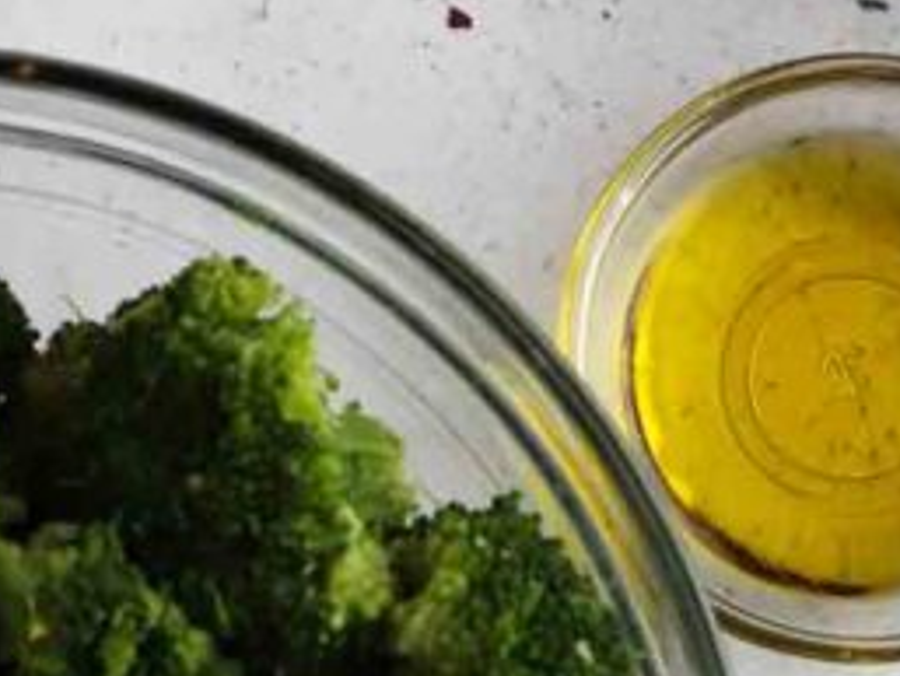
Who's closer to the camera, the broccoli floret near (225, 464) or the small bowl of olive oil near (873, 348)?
the broccoli floret

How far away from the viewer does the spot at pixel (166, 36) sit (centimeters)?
69.7 cm

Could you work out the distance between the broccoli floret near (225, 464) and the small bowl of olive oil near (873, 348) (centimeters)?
14.8 cm

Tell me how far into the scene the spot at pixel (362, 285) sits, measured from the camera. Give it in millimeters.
637 mm

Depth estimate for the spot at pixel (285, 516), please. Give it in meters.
0.583 m

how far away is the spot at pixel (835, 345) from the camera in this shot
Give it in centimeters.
71.0 cm

